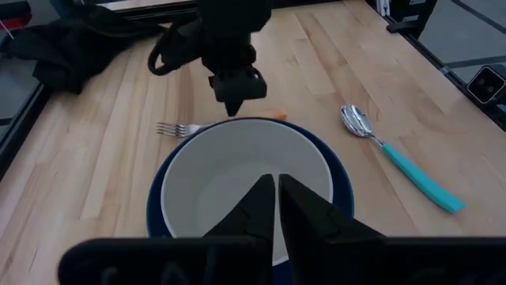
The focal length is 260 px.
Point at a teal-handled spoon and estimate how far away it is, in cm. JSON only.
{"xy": [356, 119], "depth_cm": 36.5}
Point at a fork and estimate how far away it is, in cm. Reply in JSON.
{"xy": [172, 130], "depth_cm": 38.7}
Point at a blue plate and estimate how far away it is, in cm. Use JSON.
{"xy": [343, 194], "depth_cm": 23.5}
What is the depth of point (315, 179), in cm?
25.1
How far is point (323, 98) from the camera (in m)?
0.416
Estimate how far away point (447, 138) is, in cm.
34.3
